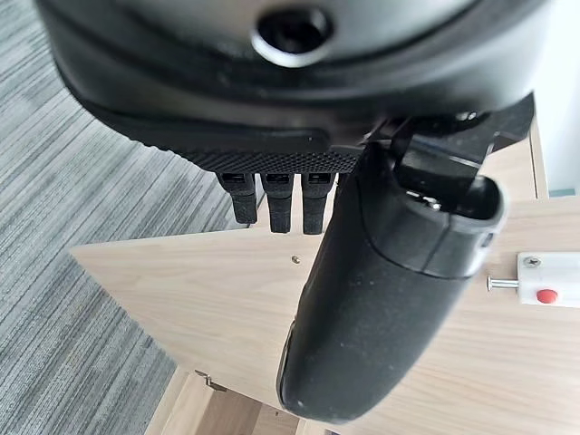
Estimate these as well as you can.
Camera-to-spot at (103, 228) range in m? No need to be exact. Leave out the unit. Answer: 0.64
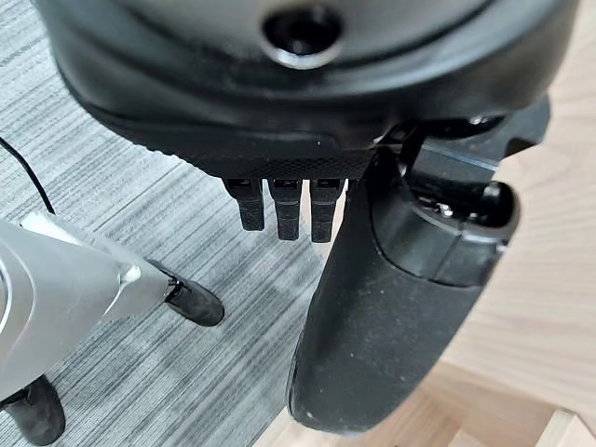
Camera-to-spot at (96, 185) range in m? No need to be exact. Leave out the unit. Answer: 0.53
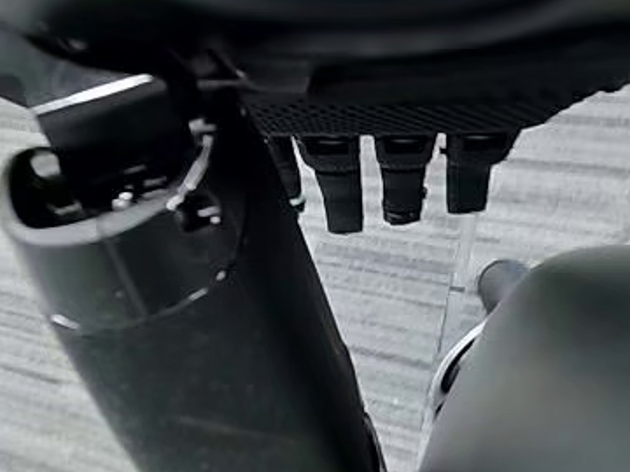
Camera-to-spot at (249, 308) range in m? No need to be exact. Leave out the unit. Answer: 0.07
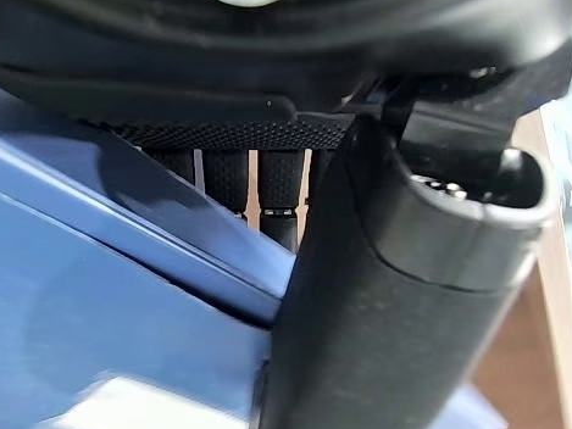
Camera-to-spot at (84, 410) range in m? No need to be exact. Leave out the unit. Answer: 0.10
